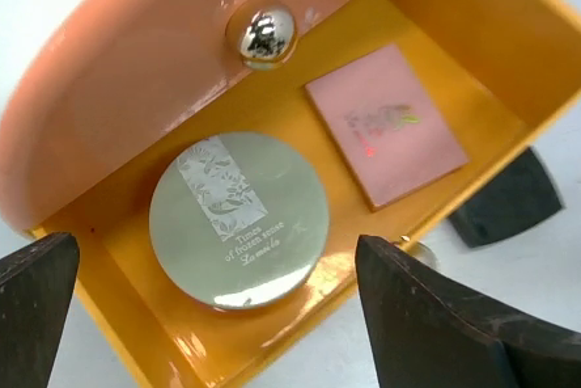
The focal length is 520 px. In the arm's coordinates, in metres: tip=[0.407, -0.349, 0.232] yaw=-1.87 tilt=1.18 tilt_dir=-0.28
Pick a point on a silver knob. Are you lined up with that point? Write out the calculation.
Silver knob: at (264, 34)
Where the gripper would land if lowered vertically: (227, 275)
Gap right in the picture ≈ 0.017 m
Gap up in the picture ≈ 0.065 m
Picture right, in the arm's axes = (cos(yaw), sin(yaw)) = (cos(-1.87), sin(-1.87)) = (-0.295, -0.956)
Picture up, in the arm's axes = (-sin(yaw), cos(yaw)) = (0.956, -0.295)
Move = gap right · picture right + gap up · picture up = 0.017 · (-0.295, -0.956) + 0.065 · (0.956, -0.295) = (0.057, -0.035) m
Target = tip + move = (0.407, -0.349) + (0.057, -0.035) = (0.464, -0.384) m
Distance to move = √(0.057² + (-0.035)²) = 0.067 m
Lined up (within 0.02 m)? 0.067 ≥ 0.02, so no
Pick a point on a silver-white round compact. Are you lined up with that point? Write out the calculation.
Silver-white round compact: at (237, 218)
Where the gripper would land if lowered vertically: (227, 275)
Gap right in the picture ≈ 0.004 m
Gap up in the picture ≈ 0.023 m
Picture right, in the arm's axes = (cos(yaw), sin(yaw)) = (cos(-1.87), sin(-1.87)) = (-0.295, -0.956)
Picture up, in the arm's axes = (-sin(yaw), cos(yaw)) = (0.956, -0.295)
Move = gap right · picture right + gap up · picture up = 0.004 · (-0.295, -0.956) + 0.023 · (0.956, -0.295) = (0.021, -0.011) m
Target = tip + move = (0.407, -0.349) + (0.021, -0.011) = (0.428, -0.360) m
Distance to move = √(0.021² + (-0.011)²) = 0.024 m
Lined up (within 0.02 m)? 0.024 ≥ 0.02, so no
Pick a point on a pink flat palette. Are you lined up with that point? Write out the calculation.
Pink flat palette: at (386, 125)
Where the gripper would land if lowered vertically: (227, 275)
Gap right in the picture ≈ 0.078 m
Gap up in the picture ≈ 0.077 m
Picture right, in the arm's axes = (cos(yaw), sin(yaw)) = (cos(-1.87), sin(-1.87)) = (-0.295, -0.956)
Picture up, in the arm's axes = (-sin(yaw), cos(yaw)) = (0.956, -0.295)
Move = gap right · picture right + gap up · picture up = 0.078 · (-0.295, -0.956) + 0.077 · (0.956, -0.295) = (0.051, -0.097) m
Target = tip + move = (0.407, -0.349) + (0.051, -0.097) = (0.458, -0.446) m
Distance to move = √(0.051² + (-0.097)²) = 0.110 m
Lined up (within 0.02 m)? 0.110 ≥ 0.02, so no
